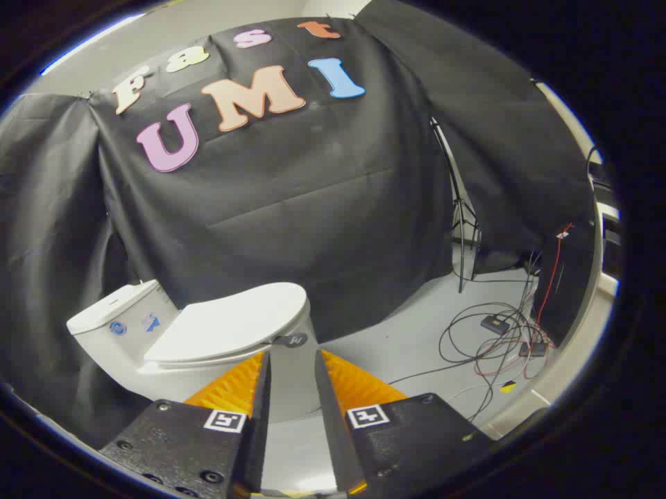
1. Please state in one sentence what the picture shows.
The picture shows a gripper in front of a white toilet, with a black cloth backdrop decorated with colourful letters behind it.
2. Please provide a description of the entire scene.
A wide-angle camera looks past a two-fingered gripper with orange fingers towards a white toilet on a pale floor. Behind it hangs a black cloth backdrop bearing colourful letters that spell "Fast UMI". Tangled black and red cables lie on the floor to the right.
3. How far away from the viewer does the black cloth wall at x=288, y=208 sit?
Approx. 82.5 centimetres.
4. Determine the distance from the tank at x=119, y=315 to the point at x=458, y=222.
Approx. 146.8 centimetres.
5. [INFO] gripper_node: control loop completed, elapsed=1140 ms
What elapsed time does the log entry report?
1140 ms
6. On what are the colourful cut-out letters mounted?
The colourful letters are on the black cloth backdrop.
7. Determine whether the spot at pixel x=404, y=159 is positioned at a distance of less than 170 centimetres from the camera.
Yes.
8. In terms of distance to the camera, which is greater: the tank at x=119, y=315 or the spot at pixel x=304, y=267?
The spot at pixel x=304, y=267.
